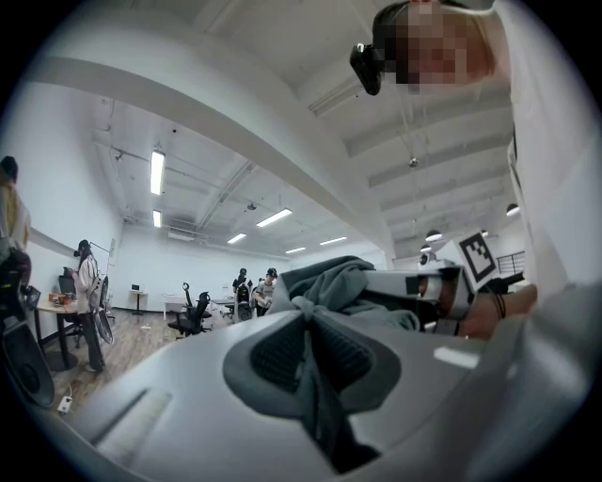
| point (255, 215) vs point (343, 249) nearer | Point (255, 215). |
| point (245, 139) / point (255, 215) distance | 13.3 ft. |
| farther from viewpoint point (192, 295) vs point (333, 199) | Point (192, 295). |
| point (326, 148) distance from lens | 5.7 ft. |
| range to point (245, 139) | 2.7 ft. |
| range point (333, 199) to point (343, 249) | 16.9 ft. |
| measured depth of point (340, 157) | 7.1 ft. |
